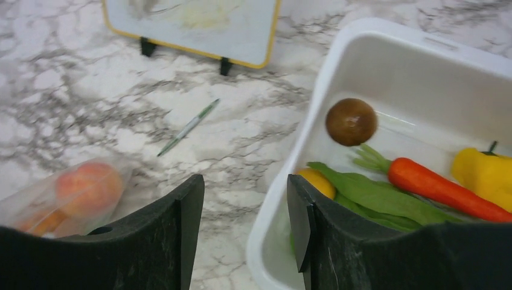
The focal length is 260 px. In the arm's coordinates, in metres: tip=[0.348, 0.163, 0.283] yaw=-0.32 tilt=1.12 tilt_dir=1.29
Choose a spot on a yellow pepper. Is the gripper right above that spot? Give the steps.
Yellow pepper: pixel (480, 170)
Spot straight below the gripper: (268, 199)
Error right in the picture ≈ 0.275 m
Error up in the picture ≈ 0.028 m
Picture right, in the arm's axes = (cos(yaw), sin(yaw)) = (cos(-0.32), sin(-0.32)) = (0.949, -0.315)
Picture up, in the arm's axes = (-sin(yaw), cos(yaw)) = (0.315, 0.949)
Move = error right × picture right + error up × picture up = 0.275 × (0.949, -0.315) + 0.028 × (0.315, 0.949) = (0.270, -0.060) m
Goal = tip + move = (0.348, 0.163) + (0.270, -0.060) = (0.618, 0.103) m
Distance to move = √(0.270² + (-0.060)²) = 0.277 m
Lined up (within 0.02 m)? 0.277 ≥ 0.02, so no
